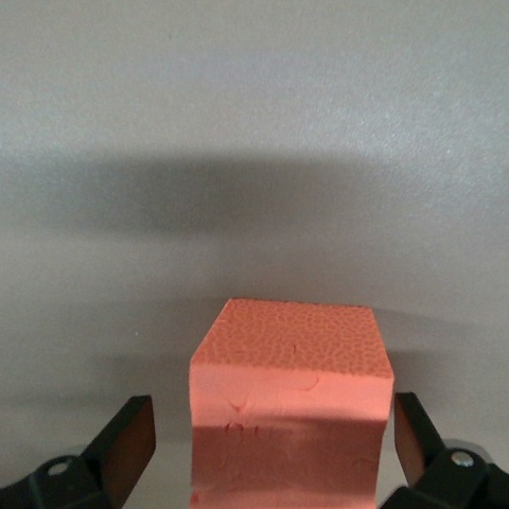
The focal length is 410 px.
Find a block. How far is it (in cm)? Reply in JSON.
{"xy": [292, 379], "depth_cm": 12.0}
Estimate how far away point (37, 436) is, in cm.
18.8
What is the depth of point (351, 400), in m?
0.120
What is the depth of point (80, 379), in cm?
18.1
